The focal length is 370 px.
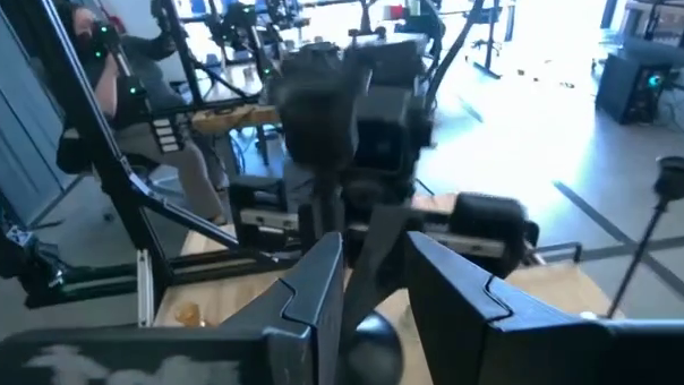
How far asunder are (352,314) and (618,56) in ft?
12.467

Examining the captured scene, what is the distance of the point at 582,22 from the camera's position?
409.2cm

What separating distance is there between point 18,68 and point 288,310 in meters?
3.956

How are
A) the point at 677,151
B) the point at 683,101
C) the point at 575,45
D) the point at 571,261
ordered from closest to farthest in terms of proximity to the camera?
the point at 571,261 → the point at 677,151 → the point at 683,101 → the point at 575,45

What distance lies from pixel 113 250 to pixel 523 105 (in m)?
3.777

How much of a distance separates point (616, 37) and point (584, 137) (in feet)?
4.284

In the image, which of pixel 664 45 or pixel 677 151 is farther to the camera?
pixel 664 45

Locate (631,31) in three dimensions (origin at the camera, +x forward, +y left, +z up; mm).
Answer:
(3351, -2719, 1514)

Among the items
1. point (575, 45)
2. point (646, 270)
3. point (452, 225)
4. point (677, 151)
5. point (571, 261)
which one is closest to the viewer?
point (452, 225)

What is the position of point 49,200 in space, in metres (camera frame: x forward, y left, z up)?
(2.957, 2.372, -0.069)

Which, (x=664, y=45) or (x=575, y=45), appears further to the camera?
(x=575, y=45)

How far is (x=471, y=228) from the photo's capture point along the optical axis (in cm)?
21.6

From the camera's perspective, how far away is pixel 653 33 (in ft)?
10.123

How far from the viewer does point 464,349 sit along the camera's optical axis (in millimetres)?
69

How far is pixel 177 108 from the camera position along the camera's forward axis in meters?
1.745

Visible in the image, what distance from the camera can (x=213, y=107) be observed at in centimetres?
178.4

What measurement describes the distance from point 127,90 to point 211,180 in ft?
2.024

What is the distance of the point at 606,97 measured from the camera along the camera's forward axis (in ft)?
10.372

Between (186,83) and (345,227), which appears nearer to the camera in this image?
(345,227)

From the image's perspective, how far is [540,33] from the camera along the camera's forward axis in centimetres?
439.8

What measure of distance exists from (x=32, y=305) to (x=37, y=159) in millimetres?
2832

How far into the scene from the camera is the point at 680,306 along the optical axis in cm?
155.0

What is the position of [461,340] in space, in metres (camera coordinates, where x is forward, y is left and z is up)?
(0.070, -0.023, -0.029)
